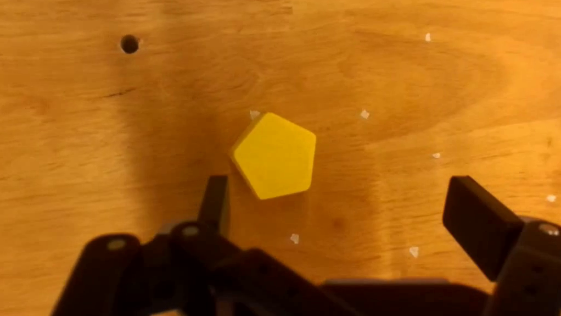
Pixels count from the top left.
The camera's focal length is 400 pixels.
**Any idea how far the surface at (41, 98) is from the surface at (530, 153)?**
0.294 metres

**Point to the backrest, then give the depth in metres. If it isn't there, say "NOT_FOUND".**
NOT_FOUND

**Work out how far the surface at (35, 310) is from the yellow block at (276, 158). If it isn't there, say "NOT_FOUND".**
0.156 metres

